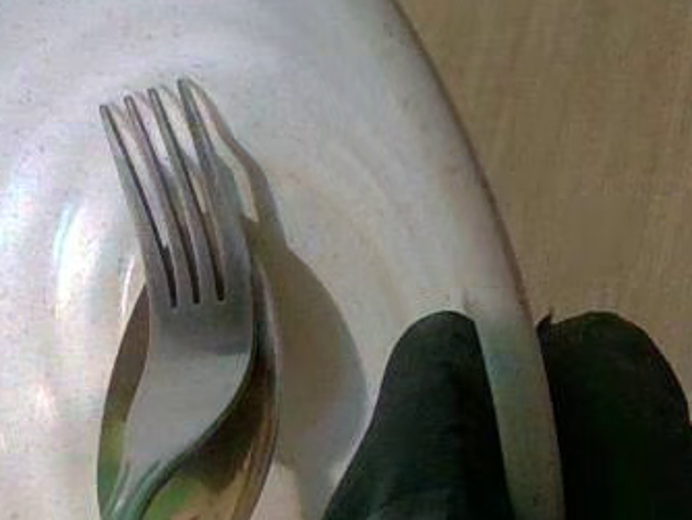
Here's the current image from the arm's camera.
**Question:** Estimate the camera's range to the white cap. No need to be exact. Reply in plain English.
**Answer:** This image doesn't seem to have a white cap in it.

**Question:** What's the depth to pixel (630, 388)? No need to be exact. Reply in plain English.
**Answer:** I'd say 7 cm.

